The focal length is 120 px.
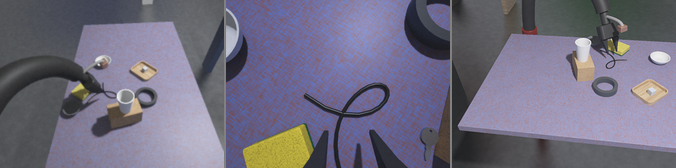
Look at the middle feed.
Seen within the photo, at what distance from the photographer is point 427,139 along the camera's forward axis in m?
0.156

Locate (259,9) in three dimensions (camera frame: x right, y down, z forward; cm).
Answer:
(-12.8, -12.1, 19.0)

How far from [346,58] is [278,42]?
0.357 feet

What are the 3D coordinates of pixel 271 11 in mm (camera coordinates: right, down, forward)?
(-107, -117, 189)

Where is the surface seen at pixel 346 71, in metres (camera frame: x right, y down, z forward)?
(0.013, -0.019, 0.174)

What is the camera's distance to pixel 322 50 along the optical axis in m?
0.179

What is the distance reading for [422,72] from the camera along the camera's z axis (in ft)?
0.559

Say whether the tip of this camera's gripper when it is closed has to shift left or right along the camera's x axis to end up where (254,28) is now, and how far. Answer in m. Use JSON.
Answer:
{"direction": "left", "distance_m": 0.144}

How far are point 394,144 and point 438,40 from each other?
0.151m

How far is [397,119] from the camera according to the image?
163 millimetres

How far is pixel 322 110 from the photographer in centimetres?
16.8

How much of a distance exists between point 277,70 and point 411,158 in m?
0.225

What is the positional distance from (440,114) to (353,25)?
7.01 inches

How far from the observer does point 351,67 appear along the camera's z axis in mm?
174

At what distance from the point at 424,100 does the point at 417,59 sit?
6.0 centimetres

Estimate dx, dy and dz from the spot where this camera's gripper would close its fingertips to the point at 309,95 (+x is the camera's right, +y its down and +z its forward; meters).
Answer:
(-0.052, -0.034, 0.041)

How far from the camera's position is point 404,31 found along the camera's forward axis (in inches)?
7.05

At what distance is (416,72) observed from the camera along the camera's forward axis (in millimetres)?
171

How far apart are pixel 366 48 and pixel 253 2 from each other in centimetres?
19.9

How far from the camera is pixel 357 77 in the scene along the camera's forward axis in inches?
6.78

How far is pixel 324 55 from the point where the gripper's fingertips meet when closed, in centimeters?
11.3
